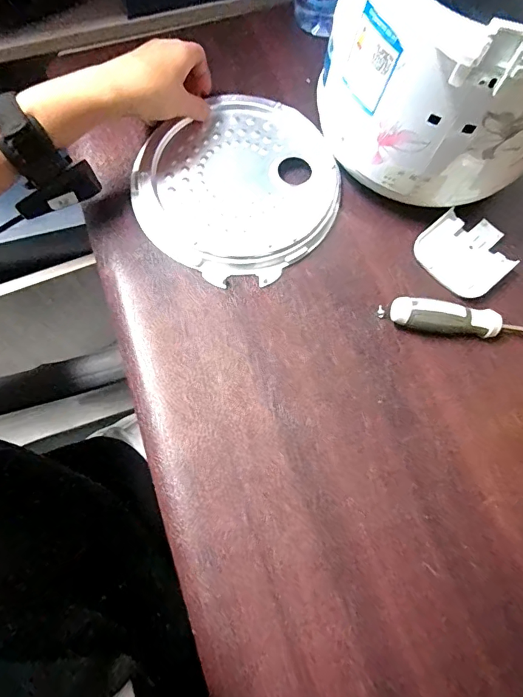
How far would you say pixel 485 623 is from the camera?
0.34 m

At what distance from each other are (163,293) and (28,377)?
0.20 meters

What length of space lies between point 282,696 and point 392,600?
0.325 feet

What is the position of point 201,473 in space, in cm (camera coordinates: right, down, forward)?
(-4.8, 9.8, 35.7)

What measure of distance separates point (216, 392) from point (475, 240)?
0.29 meters

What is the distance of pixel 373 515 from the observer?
14.17 inches

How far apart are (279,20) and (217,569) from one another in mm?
586

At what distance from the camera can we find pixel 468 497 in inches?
14.66

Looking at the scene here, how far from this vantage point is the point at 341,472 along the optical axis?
1.209 ft

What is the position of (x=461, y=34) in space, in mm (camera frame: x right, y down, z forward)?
(121, -191, 280)

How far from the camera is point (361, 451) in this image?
0.38 meters

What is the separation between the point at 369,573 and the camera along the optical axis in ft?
1.14

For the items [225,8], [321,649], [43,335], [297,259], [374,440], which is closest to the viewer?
[321,649]

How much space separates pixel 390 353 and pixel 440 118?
185mm

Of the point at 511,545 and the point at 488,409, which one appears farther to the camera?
the point at 488,409

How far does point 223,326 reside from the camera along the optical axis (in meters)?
0.40

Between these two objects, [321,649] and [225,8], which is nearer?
[321,649]

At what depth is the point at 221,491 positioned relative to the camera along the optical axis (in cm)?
35.5

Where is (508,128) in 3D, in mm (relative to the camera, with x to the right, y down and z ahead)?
(176, -158, 336)

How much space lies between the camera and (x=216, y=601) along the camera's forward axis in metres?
0.33

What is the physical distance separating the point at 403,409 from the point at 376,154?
0.22m

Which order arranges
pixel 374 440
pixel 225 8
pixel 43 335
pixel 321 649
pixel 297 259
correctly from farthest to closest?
pixel 43 335 → pixel 225 8 → pixel 297 259 → pixel 374 440 → pixel 321 649
